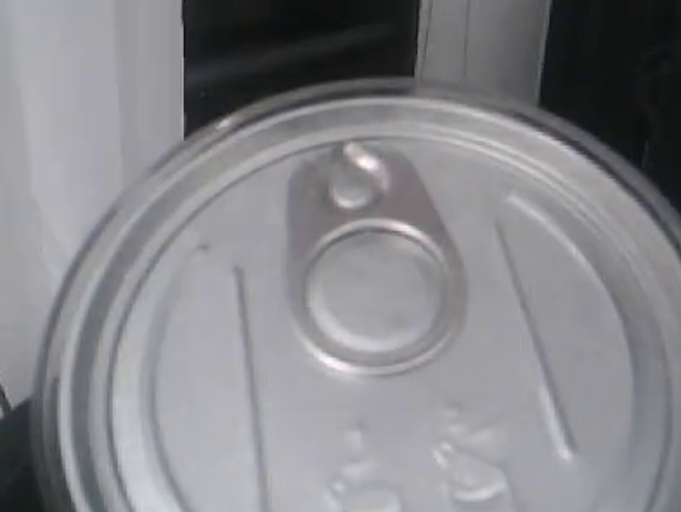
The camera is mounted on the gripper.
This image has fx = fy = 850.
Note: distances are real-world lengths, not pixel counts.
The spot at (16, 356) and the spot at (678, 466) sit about 79.9 cm from each other.
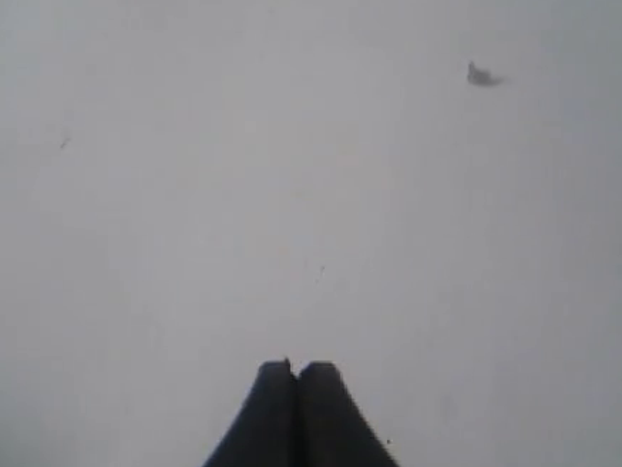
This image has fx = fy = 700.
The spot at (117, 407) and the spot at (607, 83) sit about 35.5 cm from each other.
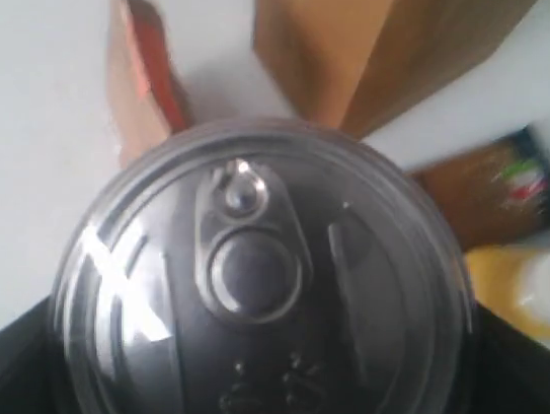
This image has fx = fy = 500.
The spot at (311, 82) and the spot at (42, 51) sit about 29.2 cm from each other.
